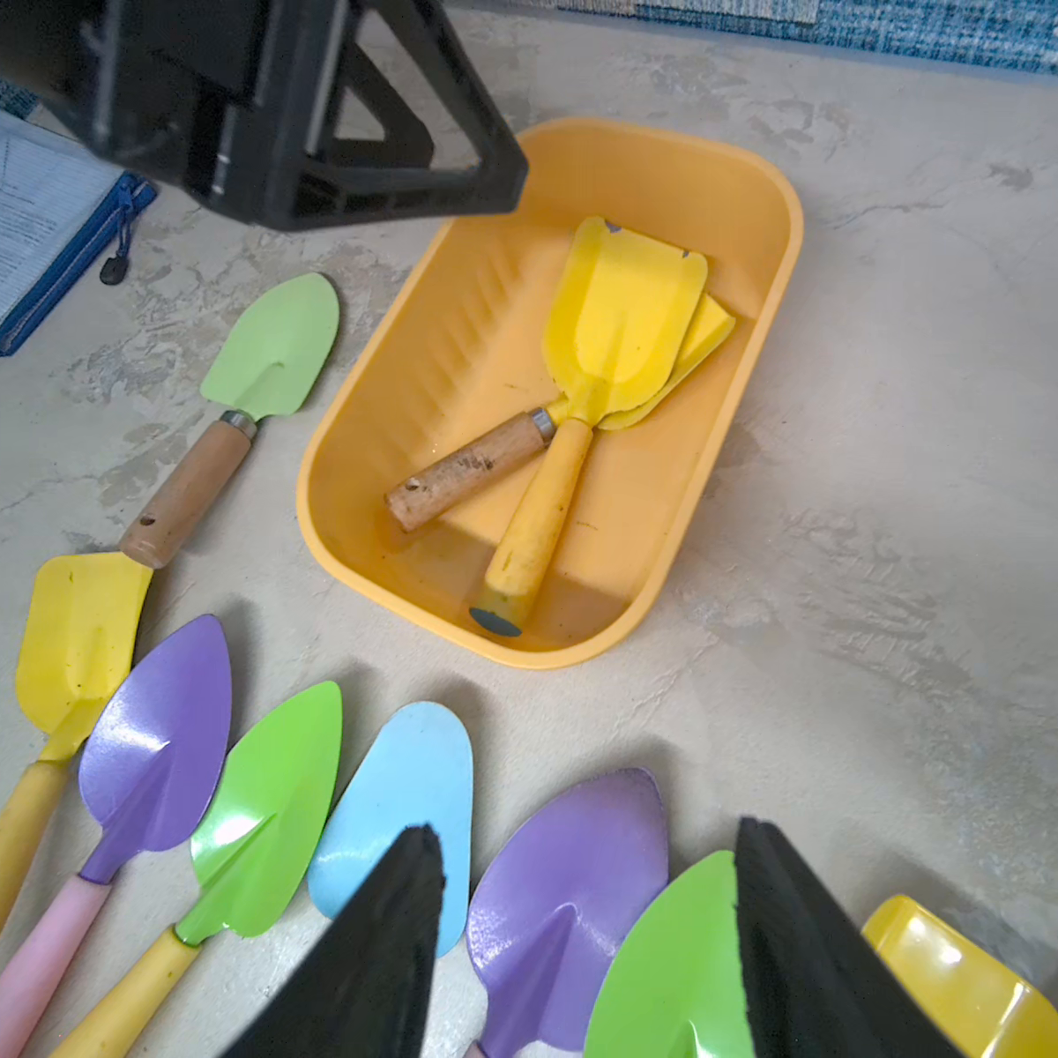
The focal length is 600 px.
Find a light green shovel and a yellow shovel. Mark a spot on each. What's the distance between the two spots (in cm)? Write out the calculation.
Light green shovel: at (261, 376), depth ≈ 37.0 cm
Yellow shovel: at (631, 284), depth ≈ 31.3 cm
Difference in the image plane ≈ 22.8 cm
Depth difference = 37.0 - 31.3 = 5.7 cm
Total distance = √(difference in the image plane² + depth difference²) = √(22.8² + 5.7²) = 23.5 cm
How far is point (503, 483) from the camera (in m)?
0.32
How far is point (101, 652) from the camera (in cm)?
31.0
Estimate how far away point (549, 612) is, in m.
0.29
